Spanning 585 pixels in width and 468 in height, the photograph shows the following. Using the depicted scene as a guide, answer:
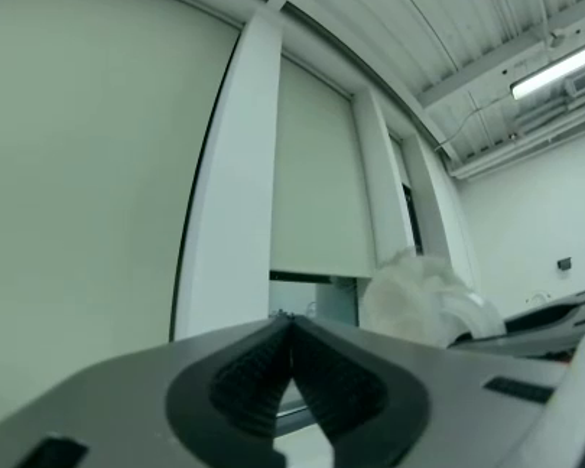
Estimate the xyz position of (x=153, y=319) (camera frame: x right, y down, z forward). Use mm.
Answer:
(-366, 235, 510)

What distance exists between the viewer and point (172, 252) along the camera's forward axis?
58.6 centimetres

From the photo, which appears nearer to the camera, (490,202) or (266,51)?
(266,51)

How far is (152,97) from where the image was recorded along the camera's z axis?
62.6 cm

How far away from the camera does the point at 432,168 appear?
6.497ft

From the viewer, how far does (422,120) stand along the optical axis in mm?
1892

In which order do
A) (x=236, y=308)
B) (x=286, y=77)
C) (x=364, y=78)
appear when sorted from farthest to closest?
(x=364, y=78), (x=286, y=77), (x=236, y=308)

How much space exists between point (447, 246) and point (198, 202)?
1.83 m

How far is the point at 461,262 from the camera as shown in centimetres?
173.7

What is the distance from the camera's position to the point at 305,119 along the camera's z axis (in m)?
1.12

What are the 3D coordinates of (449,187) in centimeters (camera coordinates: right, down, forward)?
(201.3, -56.5, 236.7)

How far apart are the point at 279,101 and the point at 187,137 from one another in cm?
58.3

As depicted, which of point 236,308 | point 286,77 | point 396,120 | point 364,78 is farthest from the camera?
point 396,120

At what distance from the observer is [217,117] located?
67.0 cm

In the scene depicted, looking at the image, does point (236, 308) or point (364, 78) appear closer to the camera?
point (236, 308)

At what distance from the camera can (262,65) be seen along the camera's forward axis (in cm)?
79.9

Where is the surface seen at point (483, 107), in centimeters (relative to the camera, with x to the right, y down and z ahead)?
(211.0, -134.2, 167.6)

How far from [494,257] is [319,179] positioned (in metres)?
2.86

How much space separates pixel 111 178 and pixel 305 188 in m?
0.74

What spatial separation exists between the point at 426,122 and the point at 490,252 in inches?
76.18

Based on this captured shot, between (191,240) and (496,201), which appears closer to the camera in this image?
(191,240)

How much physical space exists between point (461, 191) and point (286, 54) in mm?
3062

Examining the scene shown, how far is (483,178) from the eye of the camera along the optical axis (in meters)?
2.49
